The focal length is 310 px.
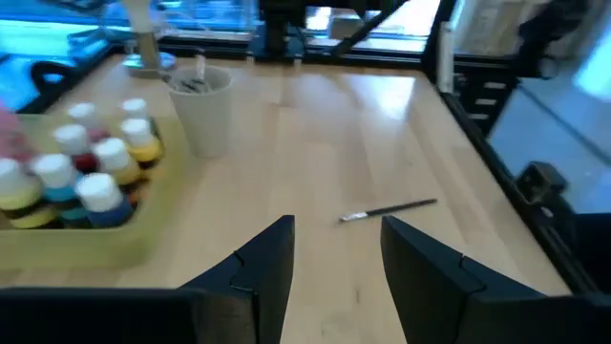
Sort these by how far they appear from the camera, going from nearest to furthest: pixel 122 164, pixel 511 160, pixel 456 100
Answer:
pixel 122 164, pixel 456 100, pixel 511 160

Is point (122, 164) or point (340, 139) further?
point (340, 139)

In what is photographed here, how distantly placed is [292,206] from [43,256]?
25.8 cm

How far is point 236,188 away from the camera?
40.8 cm

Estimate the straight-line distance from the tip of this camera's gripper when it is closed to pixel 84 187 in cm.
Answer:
24.6

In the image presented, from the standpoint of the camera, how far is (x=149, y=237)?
0.318 m

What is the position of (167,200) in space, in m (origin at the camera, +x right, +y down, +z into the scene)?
(-0.173, 0.031, 0.378)

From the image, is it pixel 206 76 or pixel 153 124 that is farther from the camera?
pixel 206 76

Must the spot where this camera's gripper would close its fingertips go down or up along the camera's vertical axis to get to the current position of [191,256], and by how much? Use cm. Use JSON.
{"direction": "down", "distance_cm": 6.8}

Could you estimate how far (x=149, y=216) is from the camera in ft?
1.002

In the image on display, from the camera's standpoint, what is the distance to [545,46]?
71.3cm

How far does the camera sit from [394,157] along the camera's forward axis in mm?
483

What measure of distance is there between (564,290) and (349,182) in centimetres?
26.7

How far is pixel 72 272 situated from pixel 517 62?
37.17 inches

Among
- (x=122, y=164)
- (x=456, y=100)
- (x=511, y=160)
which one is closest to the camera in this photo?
(x=122, y=164)

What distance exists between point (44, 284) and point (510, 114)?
2.881m

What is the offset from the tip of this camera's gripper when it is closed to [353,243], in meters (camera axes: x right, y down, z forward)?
(0.042, 0.059, 0.246)

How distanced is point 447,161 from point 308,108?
256 millimetres

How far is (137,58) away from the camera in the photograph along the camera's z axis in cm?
64.3

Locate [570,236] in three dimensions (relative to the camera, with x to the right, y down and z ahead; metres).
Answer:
(0.310, 0.073, 0.362)

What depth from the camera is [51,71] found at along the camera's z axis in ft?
1.848

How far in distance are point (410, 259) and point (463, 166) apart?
1.481 ft

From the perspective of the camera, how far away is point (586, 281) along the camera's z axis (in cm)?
33.4

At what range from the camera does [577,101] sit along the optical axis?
8.718 feet

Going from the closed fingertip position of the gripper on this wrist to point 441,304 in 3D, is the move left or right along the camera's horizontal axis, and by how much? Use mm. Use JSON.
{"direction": "right", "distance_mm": 19}

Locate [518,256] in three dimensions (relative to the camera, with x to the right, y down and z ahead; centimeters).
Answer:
(24.6, 9.5, 35.7)

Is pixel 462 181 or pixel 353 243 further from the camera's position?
pixel 462 181
